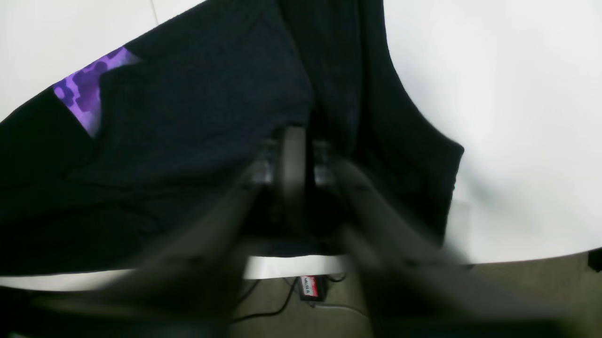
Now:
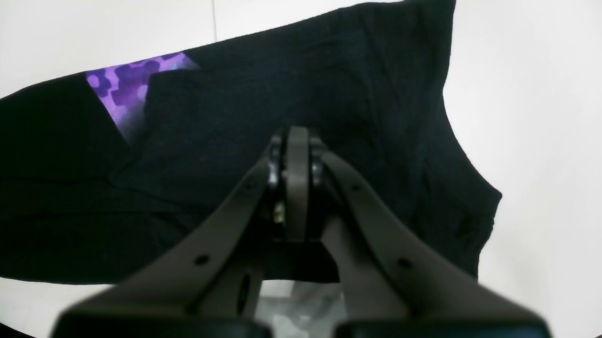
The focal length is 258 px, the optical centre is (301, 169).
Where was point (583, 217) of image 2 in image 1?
[577, 85]
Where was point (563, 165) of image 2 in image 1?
[545, 24]
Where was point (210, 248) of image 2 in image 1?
on the gripper
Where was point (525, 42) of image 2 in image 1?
out of view
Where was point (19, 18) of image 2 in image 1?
out of view
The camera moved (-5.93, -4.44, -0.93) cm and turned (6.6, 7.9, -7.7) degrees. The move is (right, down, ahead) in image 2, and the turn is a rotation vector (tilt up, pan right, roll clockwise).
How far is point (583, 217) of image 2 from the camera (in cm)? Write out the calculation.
In image 1: (577, 85)
Lens distortion: too large to triangulate
Estimated depth ≈ 18.1 cm
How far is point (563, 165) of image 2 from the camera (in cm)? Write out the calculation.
In image 1: (545, 24)
Lens distortion: small
With the camera's turn undone = (545, 24) rotated by (-6.6, -7.9, 7.7) degrees = (489, 100)
Disparity in x = 489 - 563 = -74 px
Pixels from centre = 489 - 301 = 188 px
Depth = (focal length * move right - pixels from centre * move ahead) / disparity = (258 * (-5.93) - 188 * (-0.93)) / (-74) = (-1529.94 - (-174.84)) / (-74) = -1355.1 / (-74) = 18.3 cm
